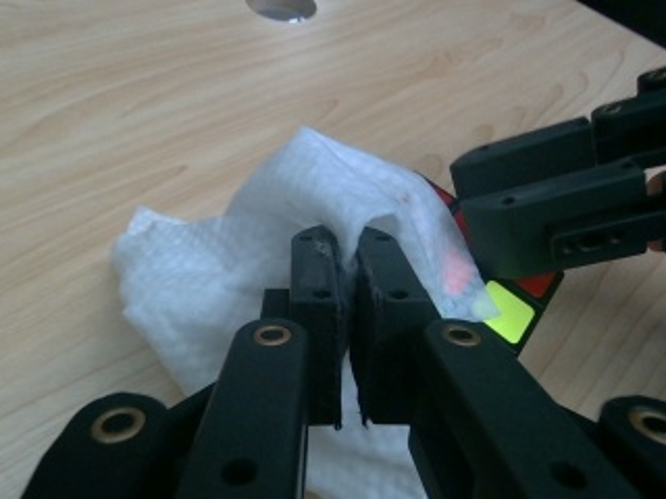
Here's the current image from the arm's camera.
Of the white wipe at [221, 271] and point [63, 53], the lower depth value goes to the white wipe at [221, 271].
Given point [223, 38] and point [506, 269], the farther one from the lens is point [223, 38].
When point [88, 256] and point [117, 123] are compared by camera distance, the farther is point [117, 123].
